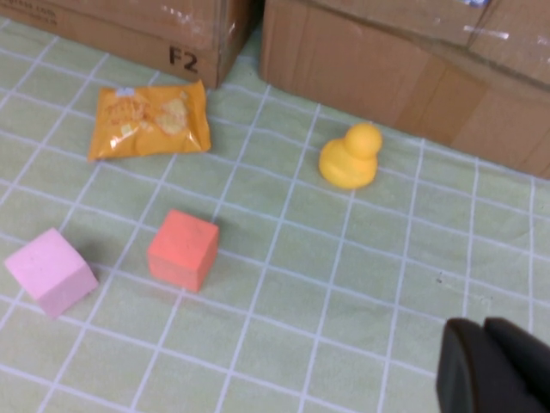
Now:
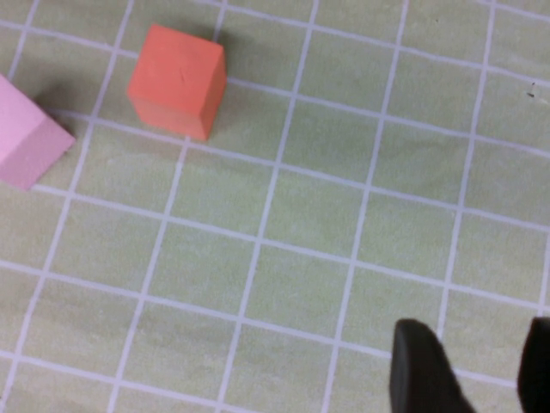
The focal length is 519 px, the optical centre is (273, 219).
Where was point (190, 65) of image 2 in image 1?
[194, 236]
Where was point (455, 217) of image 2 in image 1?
[384, 366]
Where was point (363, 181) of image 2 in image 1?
[314, 333]
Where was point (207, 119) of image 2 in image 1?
[201, 275]
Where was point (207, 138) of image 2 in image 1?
[198, 291]
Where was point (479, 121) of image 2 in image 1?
[401, 296]
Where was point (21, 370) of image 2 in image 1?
out of view
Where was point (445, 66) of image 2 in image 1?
[376, 255]
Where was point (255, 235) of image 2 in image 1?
[227, 368]
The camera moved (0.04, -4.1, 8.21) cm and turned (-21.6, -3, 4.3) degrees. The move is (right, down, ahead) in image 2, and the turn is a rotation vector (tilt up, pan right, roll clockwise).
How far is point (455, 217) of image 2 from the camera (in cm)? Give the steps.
Same point in image 1: (384, 366)
Lens distortion: small
With the camera's turn undone = (384, 366) rotated by (21.6, 3, -4.3) degrees = (412, 158)
Parallax in y = 158 - 217 = -59 px
Pixels from centre = 158 - 219 = -61 px
Depth = (focal length * move down - pixels from centre * move ahead) / parallax = (519 * (-4.1) - (-61) * 8.21) / (-59) = (-2127.9 - (-500.81)) / (-59) = -1627.09 / (-59) = 27.6 cm
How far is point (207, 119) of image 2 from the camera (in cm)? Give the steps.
Same point in image 1: (201, 275)
Lens distortion: small
With the camera's turn undone = (201, 275) rotated by (21.6, 3, -4.3) degrees = (224, 80)
Parallax in y = 80 - 119 = -39 px
Pixels from centre = 80 - 219 = -139 px
Depth = (focal length * move down - pixels from centre * move ahead) / parallax = (519 * (-4.1) - (-139) * 8.21) / (-39) = (-2127.9 - (-1141.19)) / (-39) = -986.71 / (-39) = 25.3 cm
